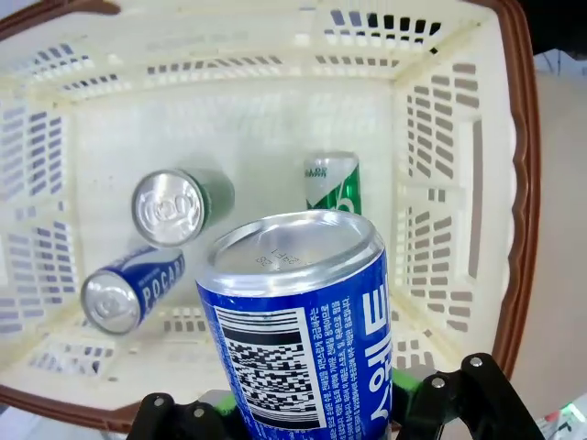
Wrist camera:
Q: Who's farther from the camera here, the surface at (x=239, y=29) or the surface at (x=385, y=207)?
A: The surface at (x=385, y=207).
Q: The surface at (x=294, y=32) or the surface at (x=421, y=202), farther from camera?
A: The surface at (x=421, y=202).
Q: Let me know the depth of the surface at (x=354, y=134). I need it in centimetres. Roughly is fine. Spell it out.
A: Thirty-four centimetres.
